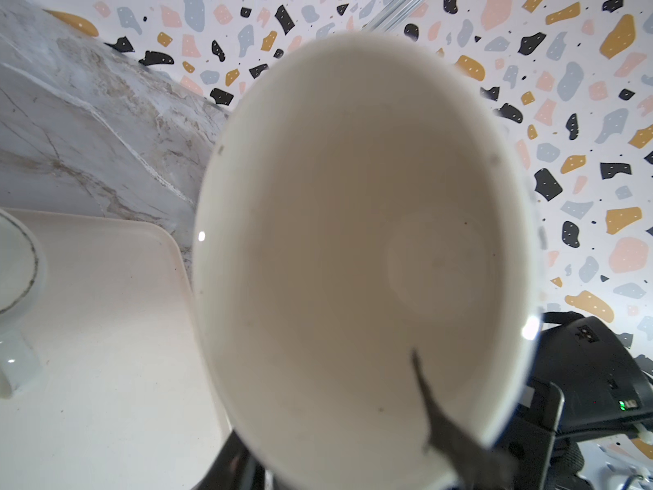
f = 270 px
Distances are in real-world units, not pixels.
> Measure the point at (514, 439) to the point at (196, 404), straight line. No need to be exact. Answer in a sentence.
That's roughly 28 cm.
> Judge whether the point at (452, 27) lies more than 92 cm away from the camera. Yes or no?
No
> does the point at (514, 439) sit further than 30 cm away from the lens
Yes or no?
No
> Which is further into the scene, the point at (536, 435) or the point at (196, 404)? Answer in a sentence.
I'd go with the point at (196, 404).
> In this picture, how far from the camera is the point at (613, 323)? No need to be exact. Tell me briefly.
About 54 cm.
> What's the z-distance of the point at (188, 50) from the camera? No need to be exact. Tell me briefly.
Roughly 48 cm.
